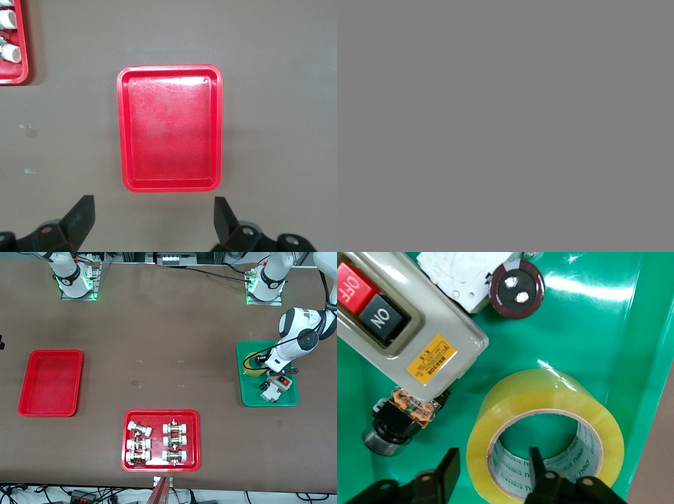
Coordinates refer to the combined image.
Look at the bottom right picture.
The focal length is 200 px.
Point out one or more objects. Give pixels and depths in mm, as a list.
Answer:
- tape (548, 433): 193 mm

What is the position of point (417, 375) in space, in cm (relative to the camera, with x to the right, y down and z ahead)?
(-5.3, -0.3, 12.0)

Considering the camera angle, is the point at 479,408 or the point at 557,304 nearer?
the point at 557,304

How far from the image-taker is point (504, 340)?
0.166m

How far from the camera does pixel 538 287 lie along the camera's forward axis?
0.107 m

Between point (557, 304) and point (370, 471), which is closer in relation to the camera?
point (557, 304)

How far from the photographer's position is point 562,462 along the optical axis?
190 mm

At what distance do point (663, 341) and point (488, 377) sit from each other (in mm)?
131

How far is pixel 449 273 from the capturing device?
119 millimetres

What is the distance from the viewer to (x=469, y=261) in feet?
0.384

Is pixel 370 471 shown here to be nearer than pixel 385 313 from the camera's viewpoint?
No

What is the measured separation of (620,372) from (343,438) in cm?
23.7

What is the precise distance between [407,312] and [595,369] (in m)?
0.147

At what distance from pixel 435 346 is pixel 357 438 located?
0.432 ft

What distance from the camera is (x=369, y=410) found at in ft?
0.592

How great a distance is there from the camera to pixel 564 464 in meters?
0.186

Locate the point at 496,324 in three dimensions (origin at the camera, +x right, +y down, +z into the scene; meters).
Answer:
(-0.008, -0.044, 0.162)

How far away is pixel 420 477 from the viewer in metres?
0.115
